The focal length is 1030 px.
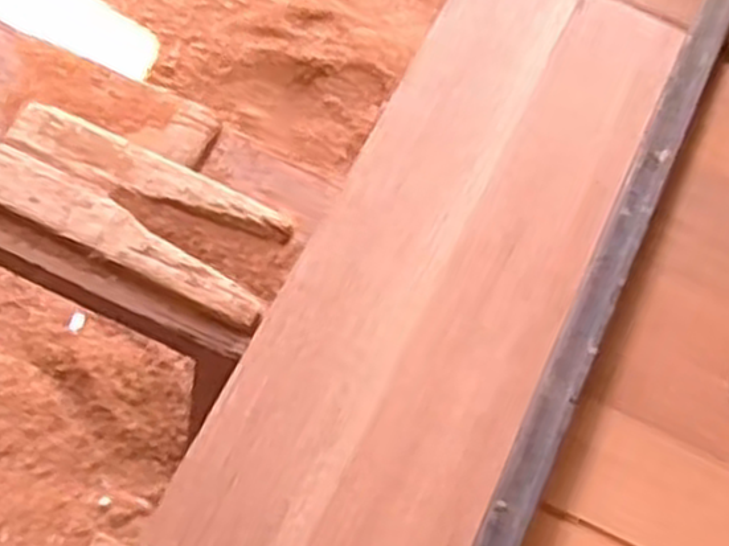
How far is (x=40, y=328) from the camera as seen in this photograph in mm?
1504

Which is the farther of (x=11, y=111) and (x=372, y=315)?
(x=11, y=111)

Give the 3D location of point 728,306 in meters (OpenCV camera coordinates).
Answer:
(0.279, 0.027, 0.827)

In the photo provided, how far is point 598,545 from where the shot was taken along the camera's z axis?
712 mm

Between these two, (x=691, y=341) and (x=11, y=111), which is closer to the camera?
(x=691, y=341)

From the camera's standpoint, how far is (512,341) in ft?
2.507

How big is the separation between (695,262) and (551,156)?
0.140 meters

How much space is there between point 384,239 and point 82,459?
2.513 ft

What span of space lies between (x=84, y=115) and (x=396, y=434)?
422mm

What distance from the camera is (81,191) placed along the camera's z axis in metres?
0.862

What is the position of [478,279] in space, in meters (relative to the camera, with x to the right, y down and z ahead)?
(0.084, 0.006, 0.790)

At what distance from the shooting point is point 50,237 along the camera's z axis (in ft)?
2.757

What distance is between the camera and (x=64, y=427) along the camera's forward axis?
4.669 feet

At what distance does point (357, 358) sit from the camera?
749 millimetres

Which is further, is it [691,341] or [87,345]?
[87,345]

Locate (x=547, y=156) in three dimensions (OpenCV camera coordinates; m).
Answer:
(0.143, -0.091, 0.849)

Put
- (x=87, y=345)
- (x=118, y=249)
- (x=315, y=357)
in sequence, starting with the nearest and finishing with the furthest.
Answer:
(x=315, y=357) < (x=118, y=249) < (x=87, y=345)

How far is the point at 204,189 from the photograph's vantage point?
0.864m

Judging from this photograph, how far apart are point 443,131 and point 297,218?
14.0 centimetres

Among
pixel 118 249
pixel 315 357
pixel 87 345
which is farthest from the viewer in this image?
pixel 87 345

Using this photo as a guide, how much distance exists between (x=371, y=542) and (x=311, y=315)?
0.172m

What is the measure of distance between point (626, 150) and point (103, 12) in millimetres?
1117

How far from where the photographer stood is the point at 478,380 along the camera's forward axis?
0.751 meters
